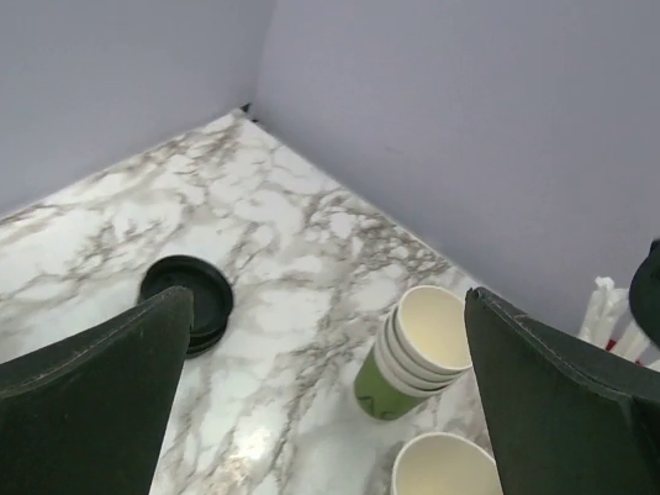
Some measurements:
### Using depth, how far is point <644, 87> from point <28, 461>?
About 64.2 cm apart.

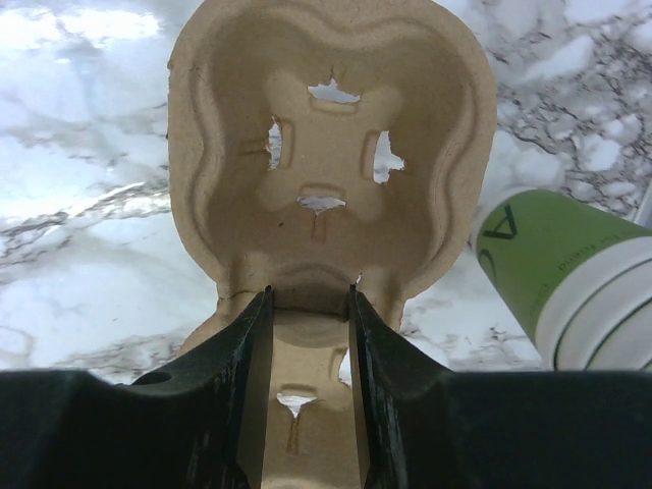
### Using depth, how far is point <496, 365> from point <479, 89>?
About 28.2 cm apart.

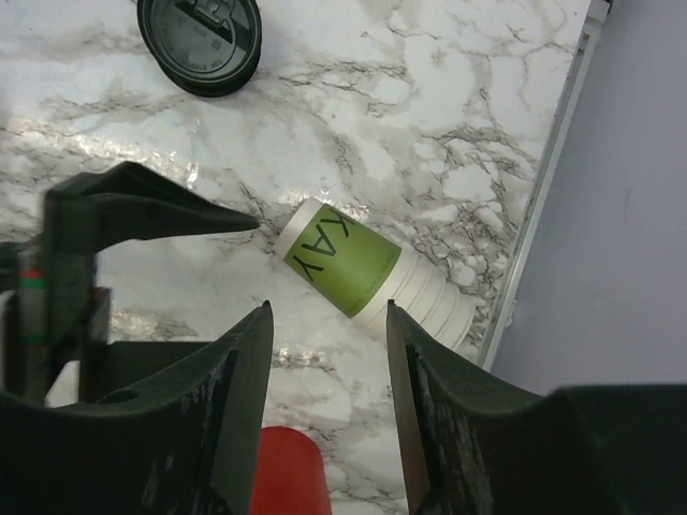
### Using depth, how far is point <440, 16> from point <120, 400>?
About 46.1 cm apart.

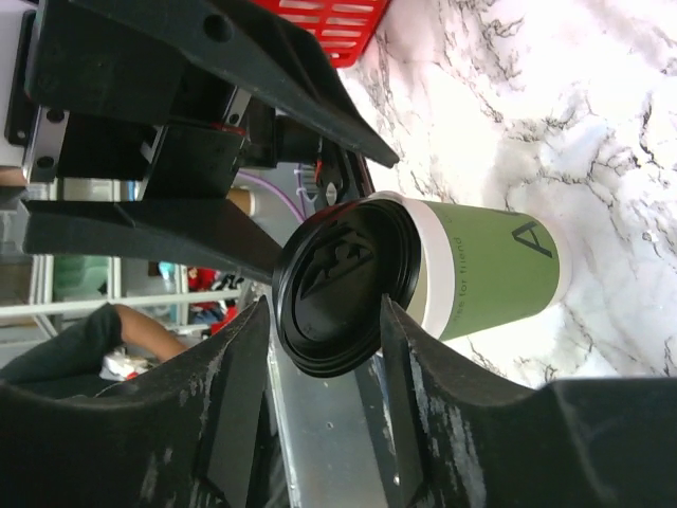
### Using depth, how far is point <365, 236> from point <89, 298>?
About 224.6 cm apart.

